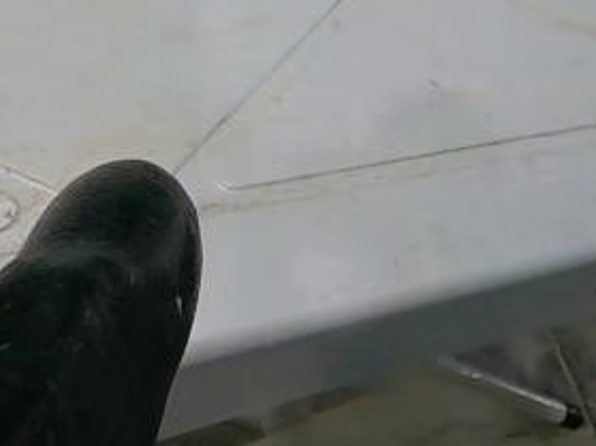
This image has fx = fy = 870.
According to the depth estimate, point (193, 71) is 0.195 metres from the camera.
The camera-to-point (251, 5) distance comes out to 0.209 metres.
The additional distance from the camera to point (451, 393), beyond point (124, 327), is 0.828 metres.
